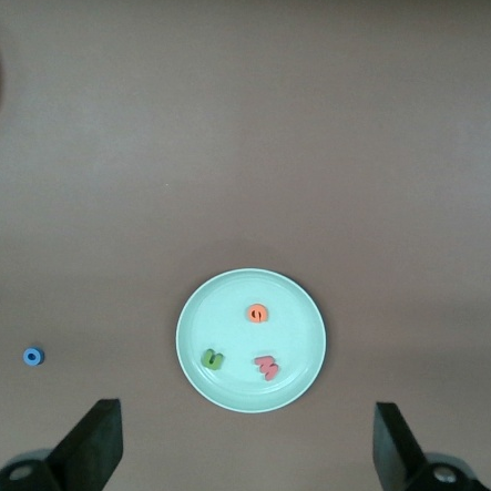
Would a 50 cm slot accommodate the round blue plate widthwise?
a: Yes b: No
a
